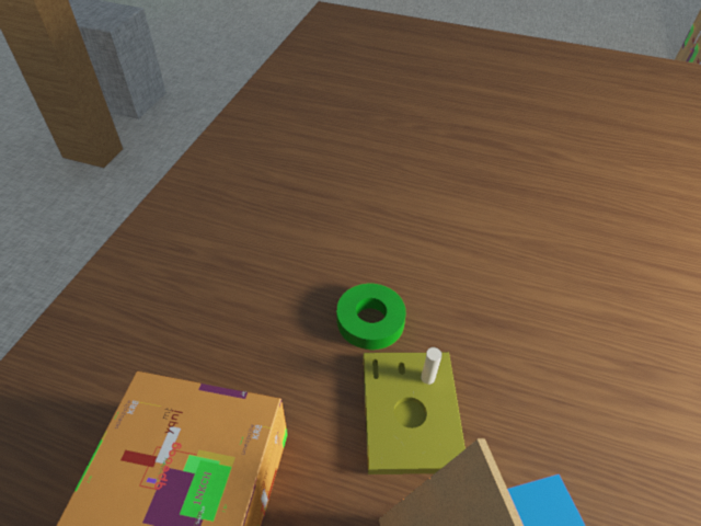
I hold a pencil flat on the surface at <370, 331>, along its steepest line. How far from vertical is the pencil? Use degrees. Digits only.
90

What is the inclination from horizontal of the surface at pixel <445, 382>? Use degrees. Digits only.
0

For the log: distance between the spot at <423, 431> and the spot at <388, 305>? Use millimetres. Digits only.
134

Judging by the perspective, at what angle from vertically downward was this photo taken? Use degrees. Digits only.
41

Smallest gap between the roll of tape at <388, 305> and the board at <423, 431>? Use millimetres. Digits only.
11

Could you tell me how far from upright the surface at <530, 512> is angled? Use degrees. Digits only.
90

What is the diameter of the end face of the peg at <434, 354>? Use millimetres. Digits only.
13

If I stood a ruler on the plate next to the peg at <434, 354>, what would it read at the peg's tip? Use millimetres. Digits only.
42

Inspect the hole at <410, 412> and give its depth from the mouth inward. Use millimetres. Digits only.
8

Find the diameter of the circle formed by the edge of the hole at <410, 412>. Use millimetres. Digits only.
30

